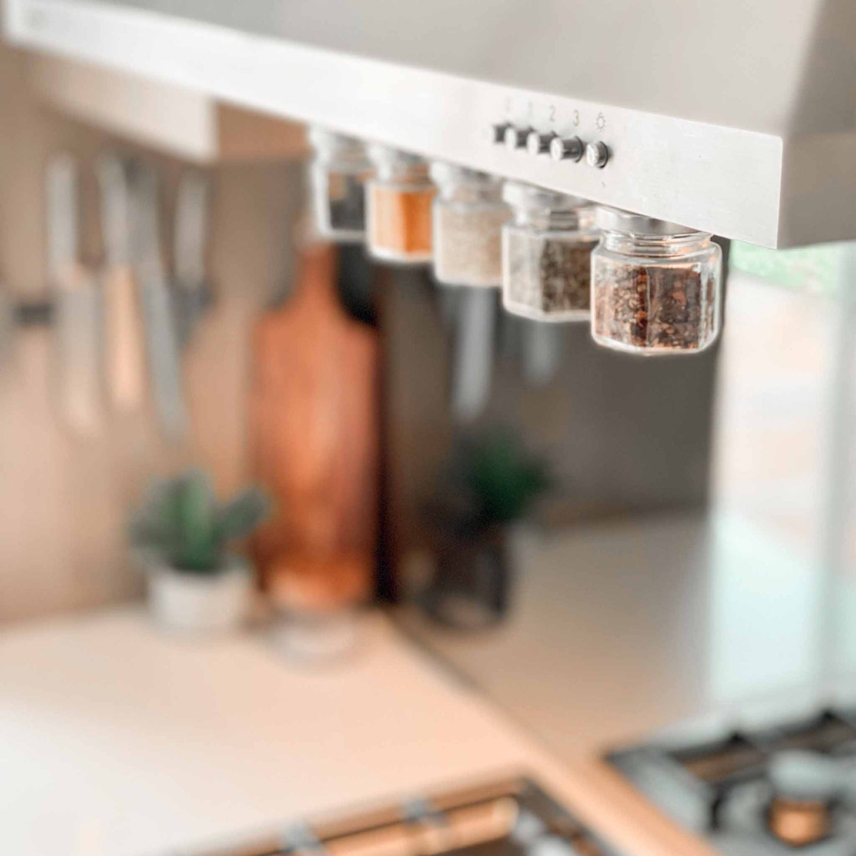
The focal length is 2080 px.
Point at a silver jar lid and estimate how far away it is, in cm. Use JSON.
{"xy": [637, 223], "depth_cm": 95.0}
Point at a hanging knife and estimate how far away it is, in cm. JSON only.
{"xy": [73, 302], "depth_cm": 189.5}
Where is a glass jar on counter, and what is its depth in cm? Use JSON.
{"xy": [655, 286], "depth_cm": 95.2}
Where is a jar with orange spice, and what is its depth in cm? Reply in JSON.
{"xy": [399, 207], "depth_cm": 116.5}
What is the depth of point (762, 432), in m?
1.387
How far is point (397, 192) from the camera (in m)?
1.163
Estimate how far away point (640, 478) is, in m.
1.559
